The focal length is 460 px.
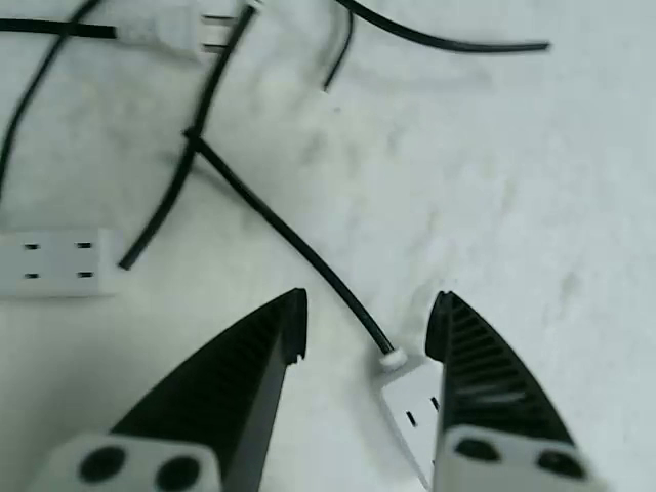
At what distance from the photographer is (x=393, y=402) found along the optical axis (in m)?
0.192

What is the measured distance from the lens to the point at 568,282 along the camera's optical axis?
0.703ft

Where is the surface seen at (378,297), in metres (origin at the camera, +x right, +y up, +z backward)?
(0.019, -0.023, -0.210)

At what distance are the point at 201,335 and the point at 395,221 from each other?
101 mm

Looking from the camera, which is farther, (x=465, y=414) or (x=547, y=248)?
(x=547, y=248)

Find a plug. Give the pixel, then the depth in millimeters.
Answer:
(173, 34), 201 millimeters

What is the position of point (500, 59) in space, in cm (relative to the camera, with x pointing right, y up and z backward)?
(7.6, 8.7, -21.7)

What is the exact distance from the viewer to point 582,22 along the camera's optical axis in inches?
8.66

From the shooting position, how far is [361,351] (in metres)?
0.209

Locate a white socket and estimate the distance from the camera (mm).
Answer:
(410, 402), 192 mm

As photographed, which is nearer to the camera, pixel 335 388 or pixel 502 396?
pixel 502 396

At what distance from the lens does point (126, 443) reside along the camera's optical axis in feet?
0.248

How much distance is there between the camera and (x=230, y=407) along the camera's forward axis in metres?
0.089

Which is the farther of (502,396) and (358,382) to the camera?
(358,382)

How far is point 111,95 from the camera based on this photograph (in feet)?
0.685

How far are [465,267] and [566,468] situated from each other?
14.3cm

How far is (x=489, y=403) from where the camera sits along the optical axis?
0.089m

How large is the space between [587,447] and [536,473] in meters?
0.172

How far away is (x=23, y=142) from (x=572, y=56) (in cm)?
25.5
